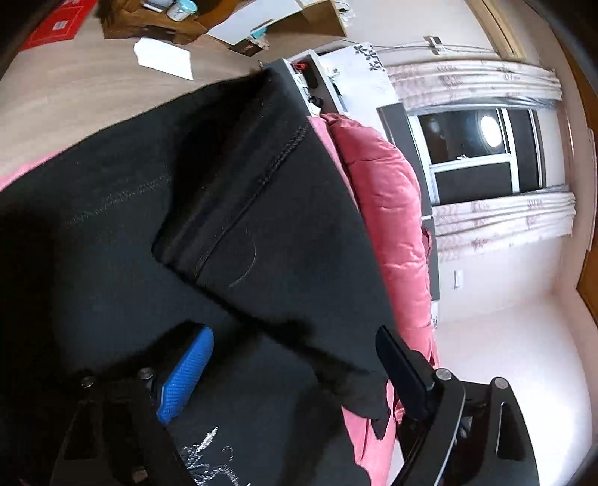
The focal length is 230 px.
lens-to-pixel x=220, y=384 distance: 0.12 m
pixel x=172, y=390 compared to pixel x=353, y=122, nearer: pixel x=172, y=390
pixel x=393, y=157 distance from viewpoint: 0.54 m
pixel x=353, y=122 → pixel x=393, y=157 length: 0.16 m
